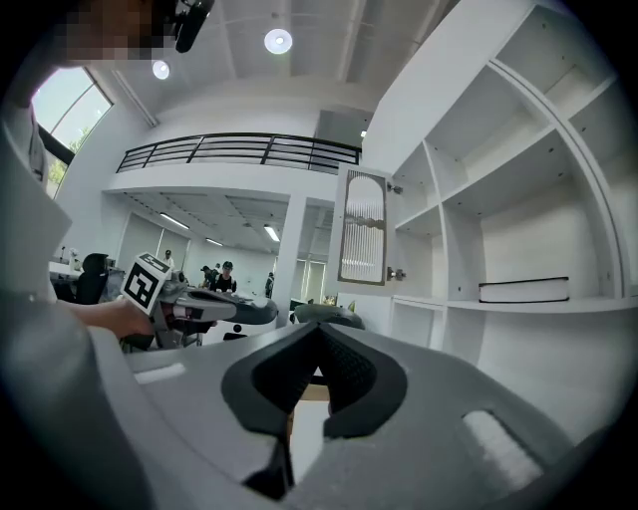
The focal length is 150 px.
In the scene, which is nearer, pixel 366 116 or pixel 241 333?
pixel 241 333

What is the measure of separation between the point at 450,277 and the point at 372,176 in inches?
23.36

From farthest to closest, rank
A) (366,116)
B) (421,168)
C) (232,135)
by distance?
(366,116) → (232,135) → (421,168)

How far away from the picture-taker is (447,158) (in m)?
0.451

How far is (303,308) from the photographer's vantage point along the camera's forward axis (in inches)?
45.61

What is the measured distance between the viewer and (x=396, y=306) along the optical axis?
0.581 metres

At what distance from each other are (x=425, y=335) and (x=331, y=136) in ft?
10.547

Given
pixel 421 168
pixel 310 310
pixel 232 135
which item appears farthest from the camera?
pixel 232 135

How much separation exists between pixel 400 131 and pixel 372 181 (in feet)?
2.689

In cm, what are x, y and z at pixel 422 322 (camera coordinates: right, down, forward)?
(47.3, 32.0, 58.0)

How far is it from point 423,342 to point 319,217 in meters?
2.278

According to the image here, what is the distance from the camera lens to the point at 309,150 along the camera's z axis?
87.27 inches

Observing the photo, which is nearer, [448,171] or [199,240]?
[448,171]

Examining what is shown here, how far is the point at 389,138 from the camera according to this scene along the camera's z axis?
1181 millimetres

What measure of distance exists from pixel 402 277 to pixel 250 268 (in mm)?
4508

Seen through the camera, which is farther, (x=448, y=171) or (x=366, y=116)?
(x=366, y=116)

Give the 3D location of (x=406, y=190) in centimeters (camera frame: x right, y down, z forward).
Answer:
(46.5, -33.5, 71.0)

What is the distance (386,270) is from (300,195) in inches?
61.06

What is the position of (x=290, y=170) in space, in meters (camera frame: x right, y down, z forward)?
(-0.393, -1.119, 1.881)

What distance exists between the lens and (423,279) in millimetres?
634

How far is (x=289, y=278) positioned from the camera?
1657 mm

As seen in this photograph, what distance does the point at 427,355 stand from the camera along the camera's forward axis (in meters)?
0.055

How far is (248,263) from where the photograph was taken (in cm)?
438.6
